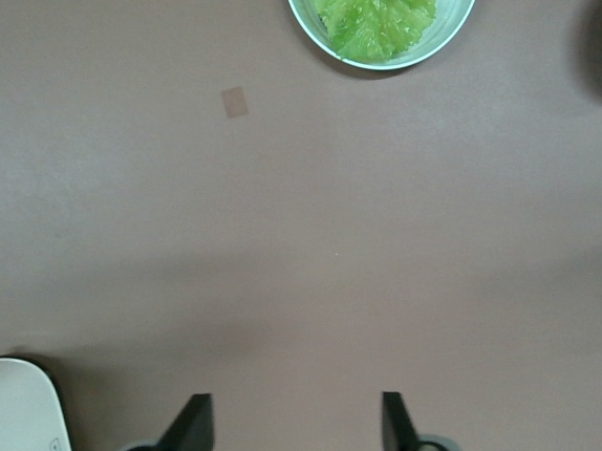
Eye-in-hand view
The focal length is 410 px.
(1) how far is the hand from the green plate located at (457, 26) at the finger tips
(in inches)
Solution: about 15.9 in
